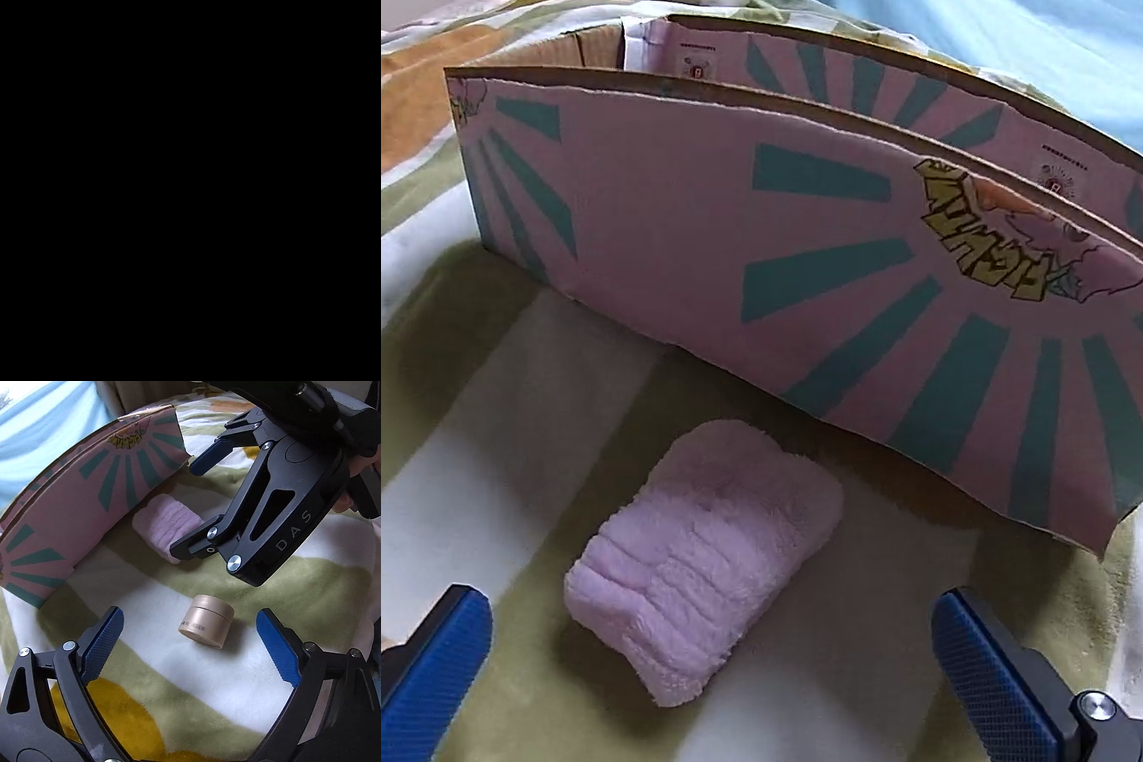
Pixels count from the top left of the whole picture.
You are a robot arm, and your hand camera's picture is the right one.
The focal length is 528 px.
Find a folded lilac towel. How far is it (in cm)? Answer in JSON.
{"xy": [709, 553], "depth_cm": 13.4}
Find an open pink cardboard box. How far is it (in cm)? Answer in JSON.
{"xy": [837, 271], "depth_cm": 14.0}
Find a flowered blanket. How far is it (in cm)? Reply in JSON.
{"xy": [554, 758], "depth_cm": 12.4}
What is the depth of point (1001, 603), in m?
0.16
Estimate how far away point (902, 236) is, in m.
0.12
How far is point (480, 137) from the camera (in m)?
0.18
